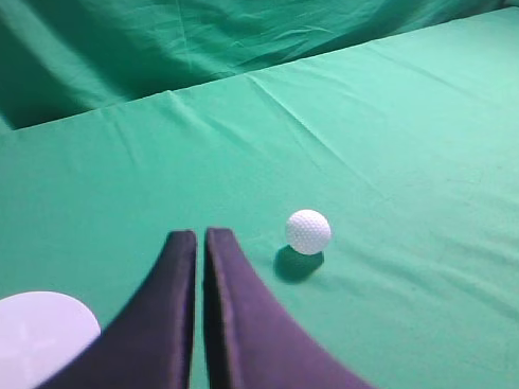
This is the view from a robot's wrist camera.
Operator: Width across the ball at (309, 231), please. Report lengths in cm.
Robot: 3.9 cm
